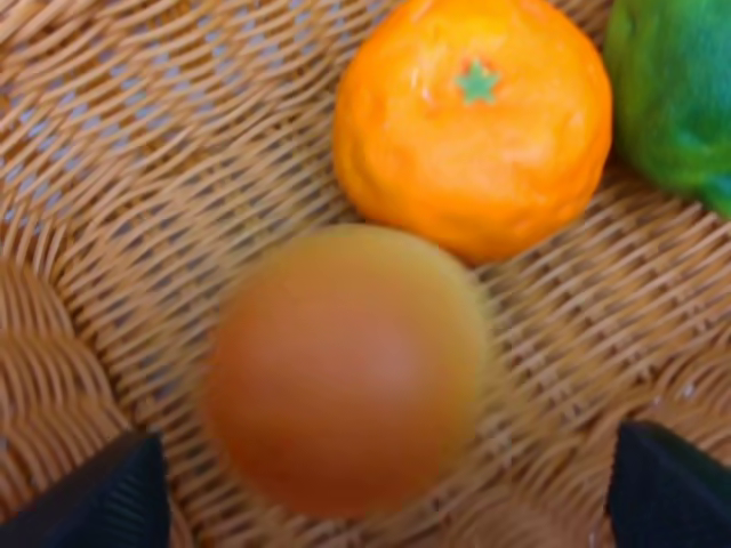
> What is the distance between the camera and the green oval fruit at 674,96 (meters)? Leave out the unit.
0.192
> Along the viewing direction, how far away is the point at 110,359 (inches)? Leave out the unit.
7.8
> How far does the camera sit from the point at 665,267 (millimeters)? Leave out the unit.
215
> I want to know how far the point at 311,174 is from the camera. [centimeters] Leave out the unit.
21.7
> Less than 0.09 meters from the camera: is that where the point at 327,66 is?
No.
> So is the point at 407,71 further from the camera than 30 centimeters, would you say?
No.
